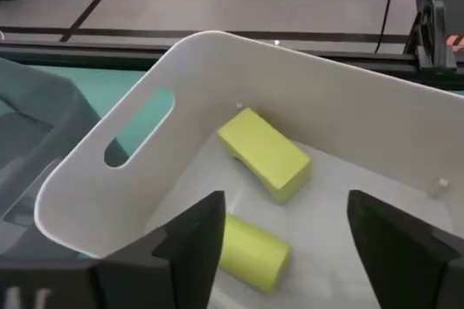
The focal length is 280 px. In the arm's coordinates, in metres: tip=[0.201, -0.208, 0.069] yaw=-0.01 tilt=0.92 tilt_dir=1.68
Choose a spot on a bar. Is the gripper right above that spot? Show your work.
Bar: pixel (264, 154)
Going straight down, the gripper lands at: (295, 247)
Offset right in the image ~ -0.013 m
Offset up in the image ~ 0.050 m
Image right, in the arm's axes = (cos(yaw), sin(yaw)) = (cos(-0.01), sin(-0.01)) = (1.000, -0.010)
Image up, in the arm's axes = (-sin(yaw), cos(yaw)) = (0.010, 1.000)
Move = offset right * image right + offset up * image up = -0.013 * (1.000, -0.010) + 0.050 * (0.010, 1.000) = (-0.012, 0.050) m
New position = tip + move = (0.201, -0.208) + (-0.012, 0.050) = (0.189, -0.158) m
Length of the move = sqrt((-0.012)**2 + 0.050**2) = 0.051 m
Lined up (within 0.02 m)? 0.051 >= 0.02, so no
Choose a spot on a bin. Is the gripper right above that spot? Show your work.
Bin: pixel (239, 73)
Going straight down, the gripper lands at: (295, 247)
Offset right in the image ~ -0.026 m
Offset up in the image ~ 0.096 m
Image right, in the arm's axes = (cos(yaw), sin(yaw)) = (cos(-0.01), sin(-0.01)) = (1.000, -0.010)
Image up, in the arm's axes = (-sin(yaw), cos(yaw)) = (0.010, 1.000)
Move = offset right * image right + offset up * image up = -0.026 * (1.000, -0.010) + 0.096 * (0.010, 1.000) = (-0.025, 0.096) m
New position = tip + move = (0.201, -0.208) + (-0.025, 0.096) = (0.176, -0.112) m
Length of the move = sqrt((-0.025)**2 + 0.096**2) = 0.099 m
Lined up (within 0.02 m)? 0.099 >= 0.02, so no
